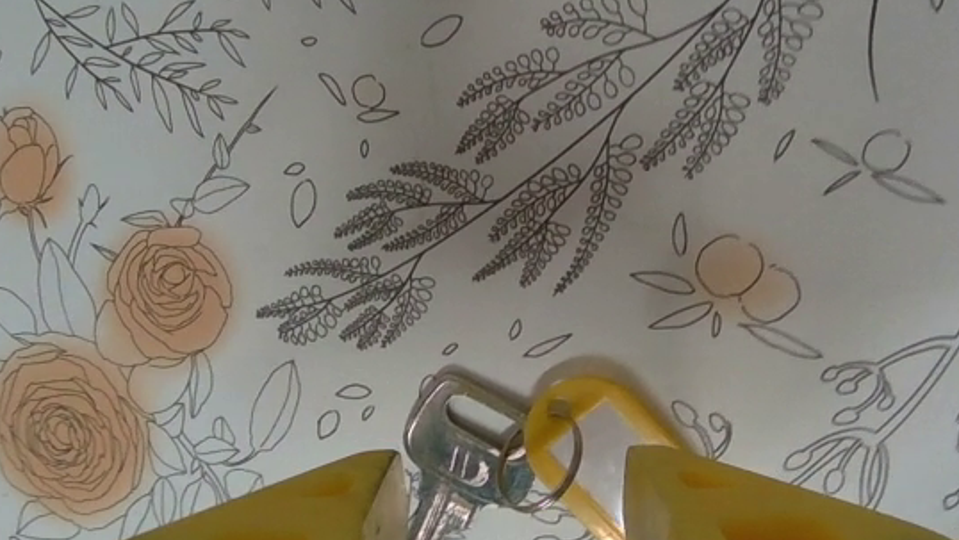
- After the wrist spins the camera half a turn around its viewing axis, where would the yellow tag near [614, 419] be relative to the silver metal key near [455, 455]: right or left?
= left
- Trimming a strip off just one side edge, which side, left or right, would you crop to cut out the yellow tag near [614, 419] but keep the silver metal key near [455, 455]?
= right
